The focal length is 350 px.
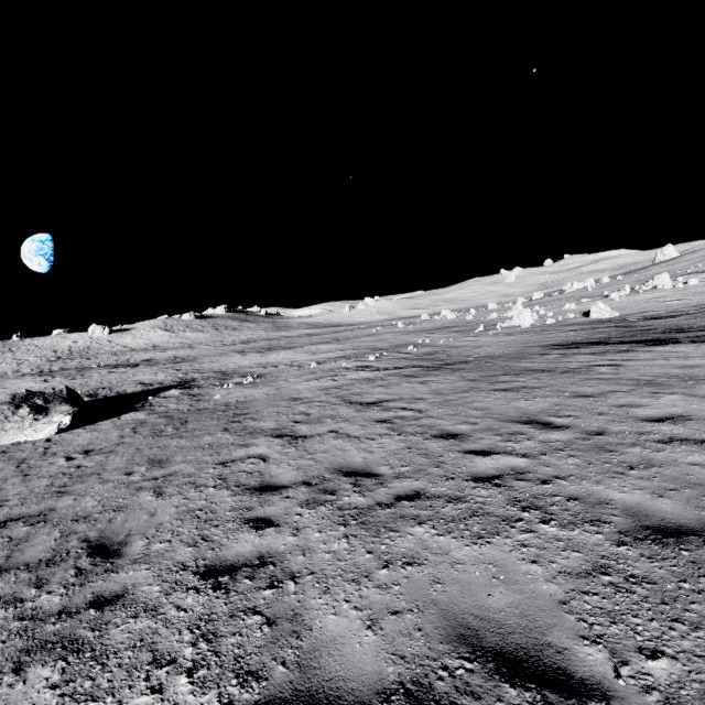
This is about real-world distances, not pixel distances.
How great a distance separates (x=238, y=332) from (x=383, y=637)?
7704cm

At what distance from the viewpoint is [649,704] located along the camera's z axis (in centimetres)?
241

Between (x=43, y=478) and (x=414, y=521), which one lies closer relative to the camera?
(x=414, y=521)

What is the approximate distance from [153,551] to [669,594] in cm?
613

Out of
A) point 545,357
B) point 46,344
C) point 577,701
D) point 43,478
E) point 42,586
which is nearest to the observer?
point 577,701

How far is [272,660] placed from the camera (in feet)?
10.3

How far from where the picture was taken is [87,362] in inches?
1987

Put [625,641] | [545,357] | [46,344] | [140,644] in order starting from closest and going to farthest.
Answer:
[625,641] → [140,644] → [545,357] → [46,344]

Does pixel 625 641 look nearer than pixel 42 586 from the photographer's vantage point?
Yes

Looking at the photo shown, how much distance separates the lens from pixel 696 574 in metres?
3.37

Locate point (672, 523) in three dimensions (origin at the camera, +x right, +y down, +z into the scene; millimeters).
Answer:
(3709, 1986, 4086)

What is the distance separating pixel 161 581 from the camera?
14.6 ft

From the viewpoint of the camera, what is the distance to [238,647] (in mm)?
3332

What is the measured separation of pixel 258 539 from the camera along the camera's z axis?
5023 mm

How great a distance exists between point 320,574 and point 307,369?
1862cm

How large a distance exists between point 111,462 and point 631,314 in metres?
31.6

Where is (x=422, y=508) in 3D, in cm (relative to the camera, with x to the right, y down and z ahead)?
(102, 228, 515)

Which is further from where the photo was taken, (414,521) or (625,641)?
(414,521)

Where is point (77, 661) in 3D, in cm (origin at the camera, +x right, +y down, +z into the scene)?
(-270, 303, 346)

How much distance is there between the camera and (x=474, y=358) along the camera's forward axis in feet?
56.7

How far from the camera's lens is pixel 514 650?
115 inches

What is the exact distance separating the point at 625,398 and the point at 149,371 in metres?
35.1

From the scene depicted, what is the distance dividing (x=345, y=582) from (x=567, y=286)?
3067 inches
